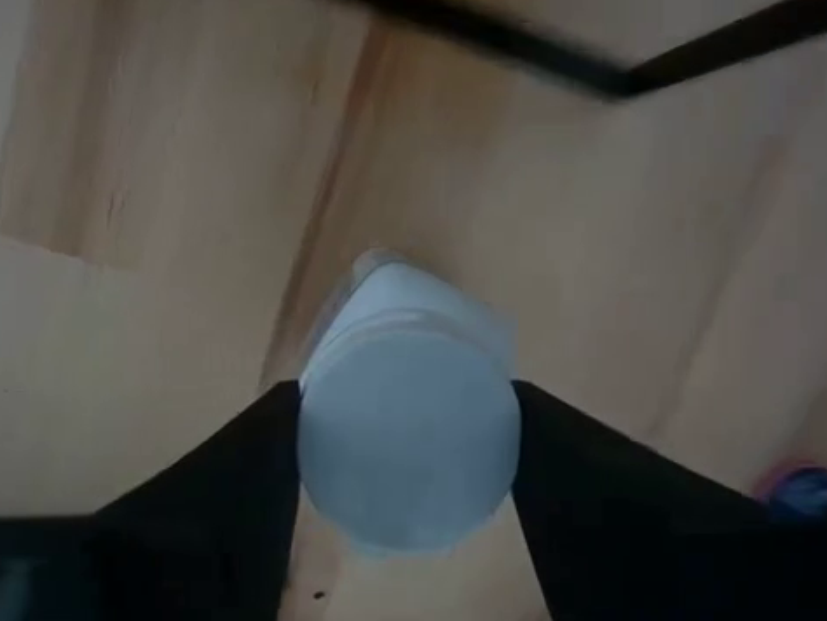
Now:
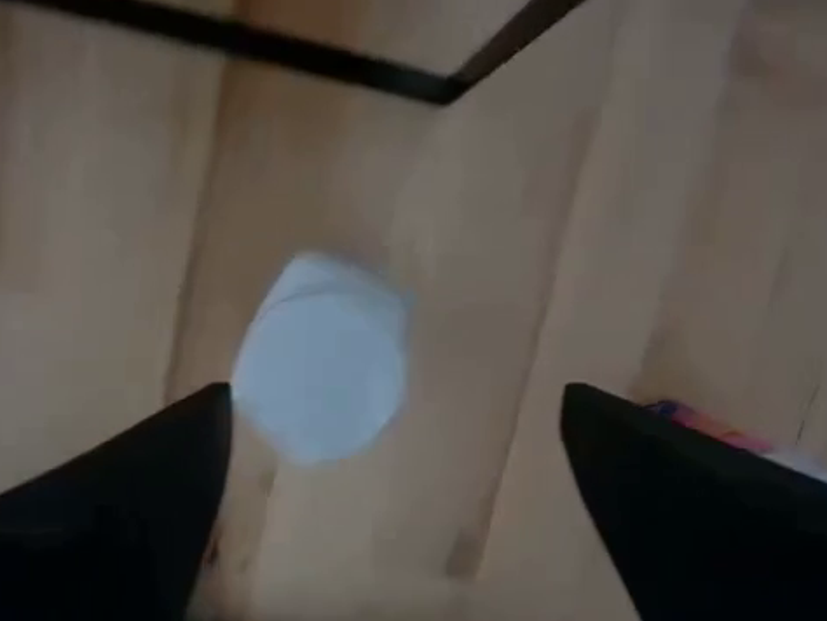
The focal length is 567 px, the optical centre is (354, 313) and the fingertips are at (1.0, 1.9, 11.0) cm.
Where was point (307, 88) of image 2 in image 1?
[464, 62]
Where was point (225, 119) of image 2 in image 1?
[363, 91]
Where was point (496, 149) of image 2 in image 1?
[670, 161]
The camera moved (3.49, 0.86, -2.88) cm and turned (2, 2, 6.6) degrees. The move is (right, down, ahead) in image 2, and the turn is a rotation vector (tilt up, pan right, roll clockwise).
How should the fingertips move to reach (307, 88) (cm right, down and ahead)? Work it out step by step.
Same point in image 1: (464, 62)
Lens distortion: small
Corrected for the turn = (464, 62) rotated by (-2, -2, -6.6) degrees = (414, 77)
Disparity in x = 414 - 307 = 107 px
Pixels from centre = 414 - 354 = 60 px
Depth = (focal length × move right - pixels from centre × move ahead) / disparity = (567 × 3.49 - 60 × (-2.88)) / 107 = (1978.83 - (-172.8)) / 107 = 2151.63 / 107 = 20.1 cm
Right of the camera = (x - centre x) × depth / focal length = (307 - 354) × 20.1 / 567 = -1.7 cm
Down from the camera = (y - centre y) × depth / focal length = (88 - 313) × 20.1 / 567 = -8.0 cm
From the fingertips = (right, down, depth) - fingertips = (-1.7, -8.0, 20.1) - (1.0, 1.9, 11.0) = (-2.7, -9.9, 9.1) cm
Between the fingers? no
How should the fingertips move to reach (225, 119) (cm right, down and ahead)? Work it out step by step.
Same point in image 1: (363, 91)
Lens distortion: small
Corrected for the turn = (363, 91) rotated by (-2, -2, -6.6) degrees = (319, 115)
Disparity in x = 319 - 225 = 94 px
Pixels from centre = 319 - 354 = -35 px
Depth = (focal length × move right - pixels from centre × move ahead) / disparity = (567 × 3.49 - (-35) × (-2.88)) / 94 = (1978.83 - 100.8) / 94 = 1878.03 / 94 = 20.0 cm
Right of the camera = (x - centre x) × depth / focal length = (225 - 354) × 20.0 / 567 = -4.6 cm
Down from the camera = (y - centre y) × depth / focal length = (119 - 313) × 20.0 / 567 = -6.8 cm
From the fingertips = (right, down, depth) - fingertips = (-4.6, -6.8, 20.0) - (1.0, 1.9, 11.0) = (-5.6, -8.7, 9.0) cm
Between the fingers? no
